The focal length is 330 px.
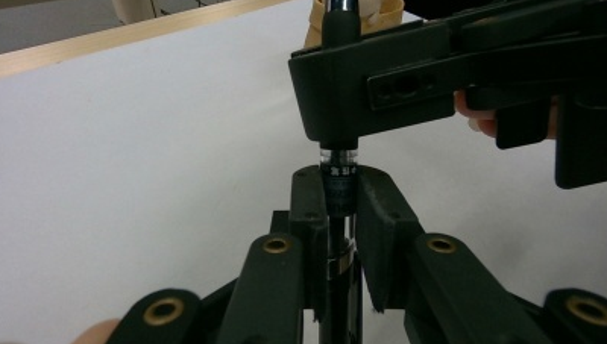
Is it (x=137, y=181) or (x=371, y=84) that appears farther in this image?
(x=137, y=181)

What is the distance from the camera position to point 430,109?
80 millimetres

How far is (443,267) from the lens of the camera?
2.37 inches

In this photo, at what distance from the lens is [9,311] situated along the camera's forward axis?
0.16 metres

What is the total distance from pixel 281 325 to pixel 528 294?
7.59 inches

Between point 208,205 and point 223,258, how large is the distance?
40 mm

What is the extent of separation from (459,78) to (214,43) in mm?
338

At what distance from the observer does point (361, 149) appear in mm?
258

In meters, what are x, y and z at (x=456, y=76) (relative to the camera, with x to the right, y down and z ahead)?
(0.036, -0.023, 0.077)

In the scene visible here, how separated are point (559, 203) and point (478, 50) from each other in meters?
0.20

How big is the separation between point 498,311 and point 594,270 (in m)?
0.21

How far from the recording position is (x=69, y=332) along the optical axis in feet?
0.52

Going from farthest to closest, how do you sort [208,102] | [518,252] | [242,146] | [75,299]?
[208,102] > [242,146] > [518,252] > [75,299]

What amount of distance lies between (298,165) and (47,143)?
0.606ft

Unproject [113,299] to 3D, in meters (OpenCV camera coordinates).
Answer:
(-0.098, 0.065, 0.170)

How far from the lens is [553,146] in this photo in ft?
0.90

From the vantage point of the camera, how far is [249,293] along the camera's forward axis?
5.5 cm

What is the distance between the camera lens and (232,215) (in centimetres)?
20.9

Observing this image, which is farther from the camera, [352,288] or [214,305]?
[352,288]

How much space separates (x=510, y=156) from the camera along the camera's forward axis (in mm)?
261

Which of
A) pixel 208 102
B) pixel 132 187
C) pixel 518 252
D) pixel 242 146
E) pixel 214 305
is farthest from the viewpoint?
pixel 208 102

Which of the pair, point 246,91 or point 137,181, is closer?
point 137,181

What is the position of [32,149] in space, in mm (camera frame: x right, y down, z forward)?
(-195, -16, 240)
